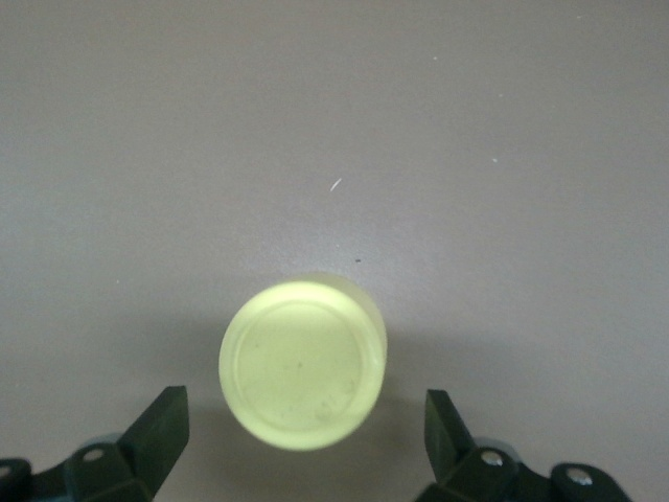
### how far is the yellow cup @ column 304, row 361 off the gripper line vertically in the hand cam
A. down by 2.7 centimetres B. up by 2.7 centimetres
B

